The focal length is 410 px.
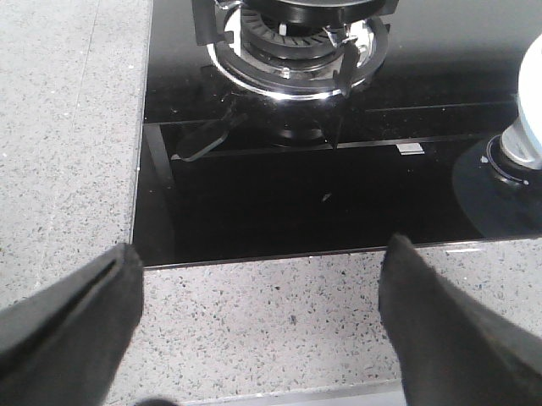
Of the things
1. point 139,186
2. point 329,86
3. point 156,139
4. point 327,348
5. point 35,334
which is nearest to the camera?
point 35,334

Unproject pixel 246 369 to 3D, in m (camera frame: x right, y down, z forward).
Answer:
(-0.015, 0.111, 0.251)

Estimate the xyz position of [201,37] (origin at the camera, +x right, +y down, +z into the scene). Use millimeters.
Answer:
(-66, -137, 390)

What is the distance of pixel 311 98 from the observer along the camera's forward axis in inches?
14.87

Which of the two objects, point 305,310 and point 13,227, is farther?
point 13,227

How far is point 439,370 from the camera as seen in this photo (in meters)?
0.084

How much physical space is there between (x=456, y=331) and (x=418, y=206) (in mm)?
251

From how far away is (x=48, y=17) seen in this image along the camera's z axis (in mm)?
448

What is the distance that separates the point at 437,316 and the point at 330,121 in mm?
294

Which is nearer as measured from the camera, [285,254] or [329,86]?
[285,254]

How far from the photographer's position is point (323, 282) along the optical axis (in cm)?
28.4

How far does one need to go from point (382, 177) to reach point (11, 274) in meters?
0.278

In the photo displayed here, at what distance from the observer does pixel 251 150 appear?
1.135ft

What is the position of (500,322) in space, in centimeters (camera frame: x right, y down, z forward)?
(4.1, 2.5, 7.6)

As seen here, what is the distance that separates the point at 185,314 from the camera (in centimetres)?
26.9

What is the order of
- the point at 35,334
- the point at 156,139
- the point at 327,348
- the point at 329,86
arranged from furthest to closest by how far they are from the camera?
the point at 329,86 → the point at 156,139 → the point at 327,348 → the point at 35,334

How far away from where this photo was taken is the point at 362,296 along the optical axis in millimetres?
279

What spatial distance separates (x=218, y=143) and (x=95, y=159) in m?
0.101

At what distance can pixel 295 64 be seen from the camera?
384mm

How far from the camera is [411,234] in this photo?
0.305m

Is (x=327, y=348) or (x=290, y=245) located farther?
(x=290, y=245)

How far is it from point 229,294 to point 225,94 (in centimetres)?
19.1

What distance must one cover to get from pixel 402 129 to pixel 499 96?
0.107 meters
